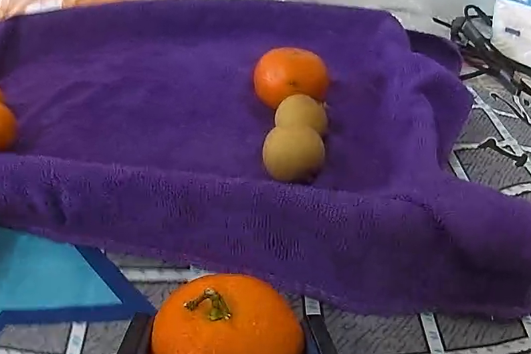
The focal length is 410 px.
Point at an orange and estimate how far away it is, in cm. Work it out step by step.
Pixel: (228, 339)
Endpoints: (151, 348), (303, 348)
Span in the image = 303 - 151 = 152 px
True span: about 3.7 cm
Distance from the camera = focal length * true span / span in the image = 410 * 3.7 / 152 = 10.0 cm
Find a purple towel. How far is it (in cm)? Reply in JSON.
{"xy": [143, 125], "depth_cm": 22.0}
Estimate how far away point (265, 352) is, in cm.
9.2
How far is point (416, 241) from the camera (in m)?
0.122
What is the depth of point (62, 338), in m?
0.139
